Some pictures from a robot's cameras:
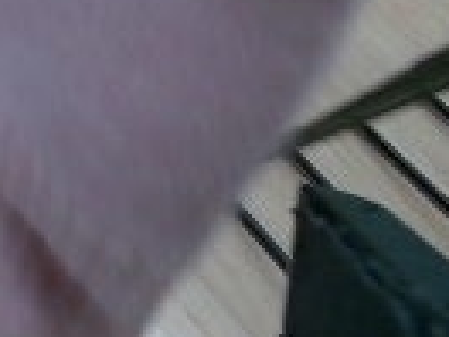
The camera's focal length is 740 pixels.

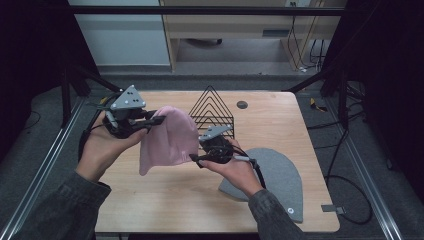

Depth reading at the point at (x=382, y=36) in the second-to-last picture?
Approximately 0.328 m

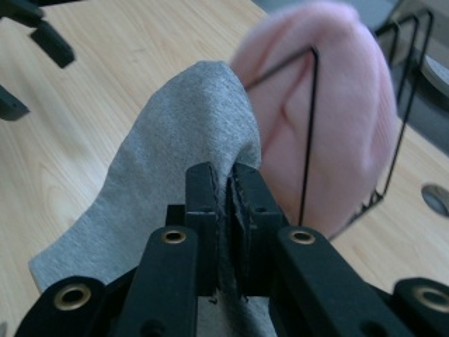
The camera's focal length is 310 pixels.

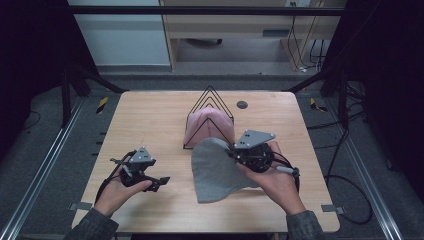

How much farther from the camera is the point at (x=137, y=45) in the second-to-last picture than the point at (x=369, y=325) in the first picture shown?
0.353 m

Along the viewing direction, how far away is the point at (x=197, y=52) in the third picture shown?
Approximately 0.462 m

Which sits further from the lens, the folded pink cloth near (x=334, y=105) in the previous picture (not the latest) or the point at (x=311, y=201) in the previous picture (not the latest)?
The point at (x=311, y=201) in the previous picture (not the latest)

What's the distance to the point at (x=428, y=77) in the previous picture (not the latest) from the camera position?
Approximately 1.659 m

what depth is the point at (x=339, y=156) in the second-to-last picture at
Approximately 0.213 m

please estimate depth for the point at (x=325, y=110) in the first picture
Approximately 0.300 m

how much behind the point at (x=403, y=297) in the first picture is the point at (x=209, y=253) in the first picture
Approximately 0.173 m

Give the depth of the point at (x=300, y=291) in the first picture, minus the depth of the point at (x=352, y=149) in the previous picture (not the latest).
-0.094 m

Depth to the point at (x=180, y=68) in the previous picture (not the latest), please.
Approximately 0.432 m

